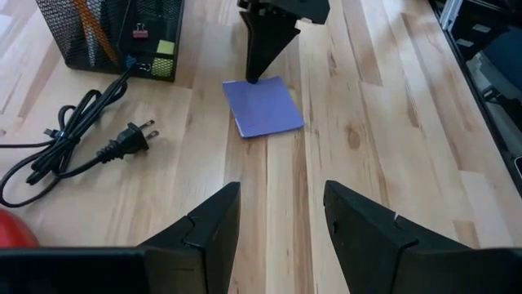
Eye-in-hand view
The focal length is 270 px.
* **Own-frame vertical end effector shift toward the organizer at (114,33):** up
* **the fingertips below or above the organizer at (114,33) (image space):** below
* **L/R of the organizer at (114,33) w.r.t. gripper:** left
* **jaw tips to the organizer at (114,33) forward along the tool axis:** 17.3 cm
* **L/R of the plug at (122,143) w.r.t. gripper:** left
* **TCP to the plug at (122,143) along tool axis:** 11.5 cm
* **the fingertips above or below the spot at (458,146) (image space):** below
